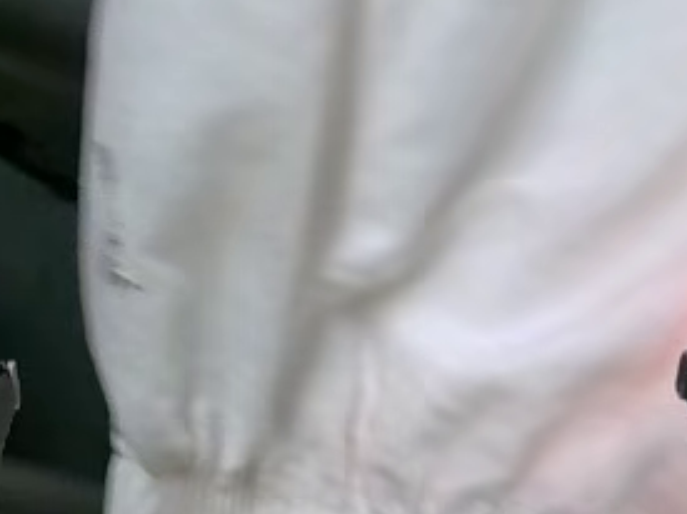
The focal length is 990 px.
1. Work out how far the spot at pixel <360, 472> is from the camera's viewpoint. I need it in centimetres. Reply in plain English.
In camera coordinates, the spot at pixel <360, 472> has a depth of 15.3 cm.
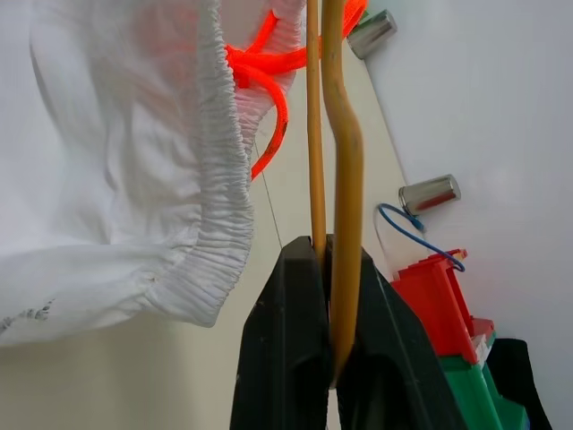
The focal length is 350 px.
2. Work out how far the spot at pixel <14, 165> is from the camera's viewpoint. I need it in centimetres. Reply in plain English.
In camera coordinates, the spot at pixel <14, 165> has a depth of 14.9 cm.
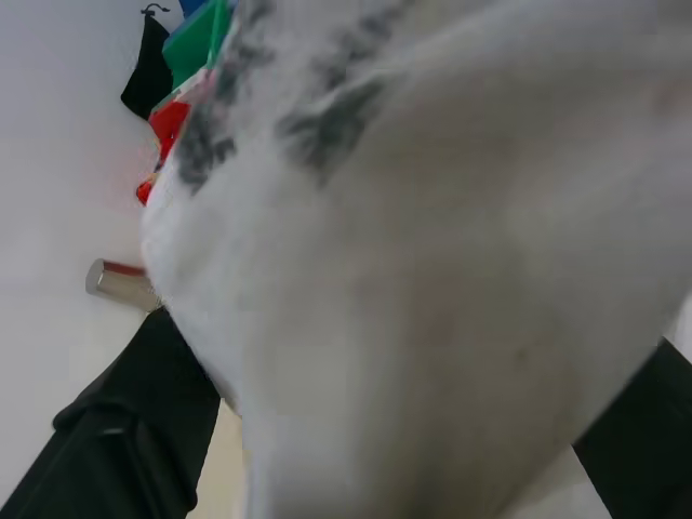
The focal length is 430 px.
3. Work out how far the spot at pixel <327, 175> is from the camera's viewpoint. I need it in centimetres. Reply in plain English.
In camera coordinates, the spot at pixel <327, 175> has a depth of 6.7 cm.
